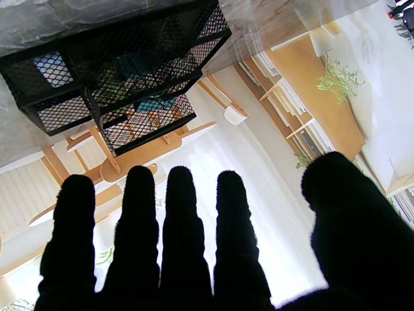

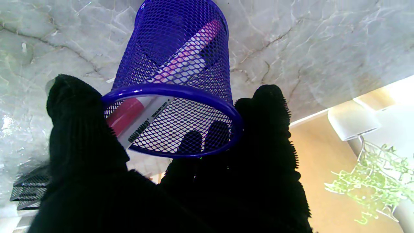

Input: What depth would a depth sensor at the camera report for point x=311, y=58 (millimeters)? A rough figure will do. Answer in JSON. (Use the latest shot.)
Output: {"value_mm": 236}
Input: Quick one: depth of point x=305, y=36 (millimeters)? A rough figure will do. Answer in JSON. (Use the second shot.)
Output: {"value_mm": 200}
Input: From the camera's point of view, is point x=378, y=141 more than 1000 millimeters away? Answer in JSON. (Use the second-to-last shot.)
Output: {"value": false}
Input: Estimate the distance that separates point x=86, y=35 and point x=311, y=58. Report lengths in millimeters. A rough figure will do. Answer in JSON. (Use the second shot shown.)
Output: {"value_mm": 261}
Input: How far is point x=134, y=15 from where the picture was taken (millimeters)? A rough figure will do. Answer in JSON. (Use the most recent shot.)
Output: {"value_mm": 144}
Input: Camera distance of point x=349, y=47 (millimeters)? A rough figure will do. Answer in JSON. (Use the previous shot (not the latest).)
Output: {"value_mm": 739}
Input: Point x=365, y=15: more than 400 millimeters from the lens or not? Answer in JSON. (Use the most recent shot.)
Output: {"value": false}
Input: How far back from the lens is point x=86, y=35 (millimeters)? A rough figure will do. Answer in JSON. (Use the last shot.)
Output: {"value_mm": 150}
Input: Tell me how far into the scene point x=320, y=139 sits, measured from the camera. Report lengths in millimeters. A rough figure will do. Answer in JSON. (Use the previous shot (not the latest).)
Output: {"value_mm": 604}
